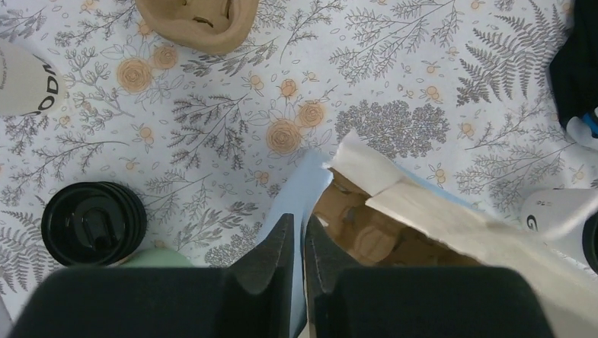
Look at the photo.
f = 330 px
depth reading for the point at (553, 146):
14.9in
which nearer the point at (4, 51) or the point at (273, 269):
the point at (273, 269)
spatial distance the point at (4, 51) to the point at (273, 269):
13.8in
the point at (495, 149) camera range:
14.9in
